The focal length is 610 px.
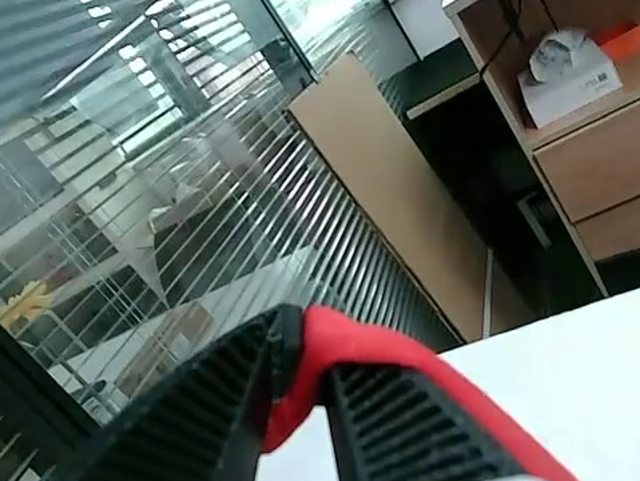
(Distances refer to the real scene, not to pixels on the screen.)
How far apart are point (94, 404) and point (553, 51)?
1.360m

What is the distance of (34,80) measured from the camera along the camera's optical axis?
2.882ft

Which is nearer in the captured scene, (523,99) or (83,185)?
(83,185)

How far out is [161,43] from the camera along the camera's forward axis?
116.0 cm

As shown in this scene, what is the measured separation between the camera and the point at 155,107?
3.540 ft

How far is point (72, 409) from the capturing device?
0.688 meters

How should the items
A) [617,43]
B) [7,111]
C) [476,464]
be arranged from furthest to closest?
[617,43], [7,111], [476,464]

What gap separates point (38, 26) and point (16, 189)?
29.1cm

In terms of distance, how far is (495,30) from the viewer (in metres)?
1.661

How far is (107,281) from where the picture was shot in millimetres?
857

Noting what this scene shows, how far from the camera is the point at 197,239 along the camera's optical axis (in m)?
1.039

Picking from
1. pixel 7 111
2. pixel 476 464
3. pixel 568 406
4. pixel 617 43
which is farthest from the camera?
pixel 617 43

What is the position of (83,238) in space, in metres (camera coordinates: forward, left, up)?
(0.852, 0.330, 0.003)

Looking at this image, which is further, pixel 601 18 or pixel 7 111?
pixel 601 18

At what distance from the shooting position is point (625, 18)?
1.582m

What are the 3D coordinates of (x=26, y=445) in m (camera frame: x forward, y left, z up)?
(0.658, 0.312, -0.217)

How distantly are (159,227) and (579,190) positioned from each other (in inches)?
41.06

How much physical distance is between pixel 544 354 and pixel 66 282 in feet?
1.941

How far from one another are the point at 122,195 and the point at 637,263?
1234mm

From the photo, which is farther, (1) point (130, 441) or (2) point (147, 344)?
(2) point (147, 344)

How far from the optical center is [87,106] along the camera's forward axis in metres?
0.948

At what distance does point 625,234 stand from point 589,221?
88 millimetres

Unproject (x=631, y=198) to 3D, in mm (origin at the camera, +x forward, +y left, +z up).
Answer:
(1474, -754, 102)
